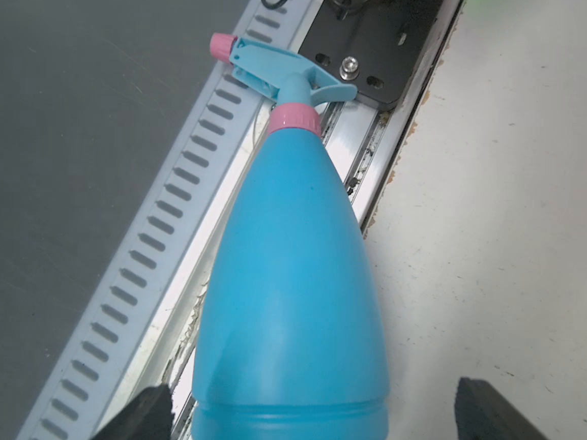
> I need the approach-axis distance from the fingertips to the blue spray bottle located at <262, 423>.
roughly 0.6cm
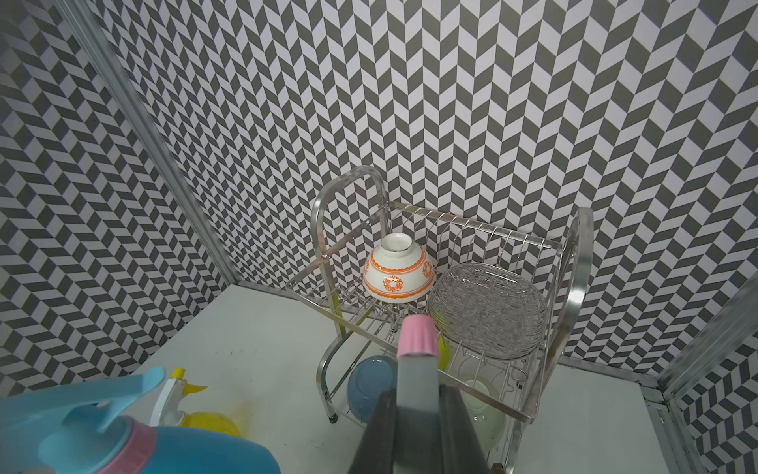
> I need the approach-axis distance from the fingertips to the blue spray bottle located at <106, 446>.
roughly 0.8cm
